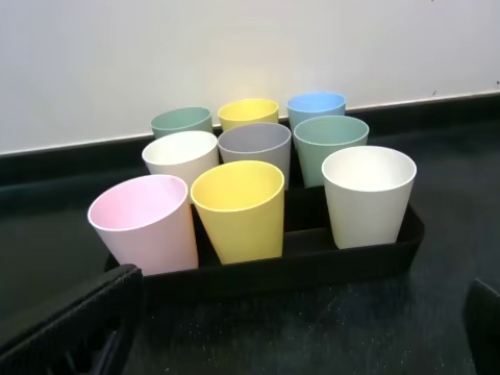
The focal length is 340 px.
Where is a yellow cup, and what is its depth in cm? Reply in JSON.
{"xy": [239, 189], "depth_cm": 30.2}
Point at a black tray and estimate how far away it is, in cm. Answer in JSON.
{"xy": [313, 265], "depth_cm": 27.4}
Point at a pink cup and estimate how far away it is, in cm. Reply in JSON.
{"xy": [140, 215], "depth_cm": 29.7}
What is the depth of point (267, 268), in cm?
27.0
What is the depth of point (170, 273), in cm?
26.3
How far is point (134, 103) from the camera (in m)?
0.464
